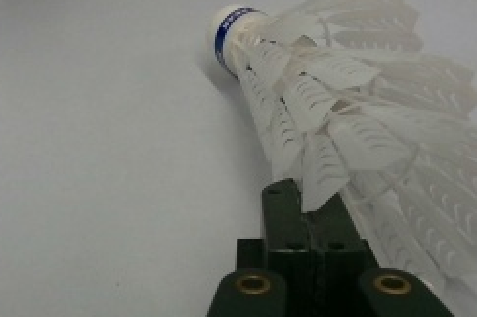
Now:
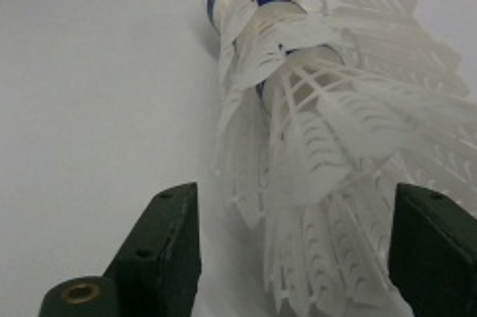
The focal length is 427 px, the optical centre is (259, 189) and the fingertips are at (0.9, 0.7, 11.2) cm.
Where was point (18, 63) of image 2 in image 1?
[29, 91]
